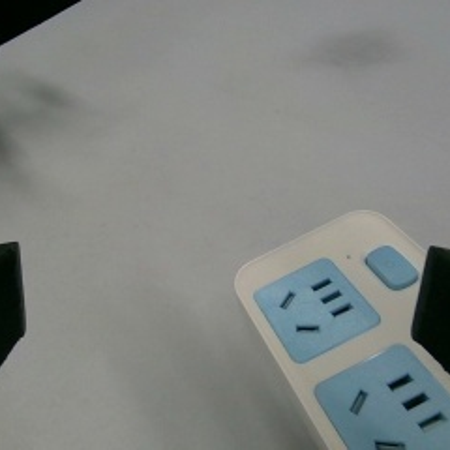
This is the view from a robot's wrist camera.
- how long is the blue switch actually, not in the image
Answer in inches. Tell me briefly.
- 0.7 inches.
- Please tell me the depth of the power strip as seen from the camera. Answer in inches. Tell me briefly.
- Somewhere near 6.0 inches.
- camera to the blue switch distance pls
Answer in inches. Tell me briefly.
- The depth is 6.0 inches.
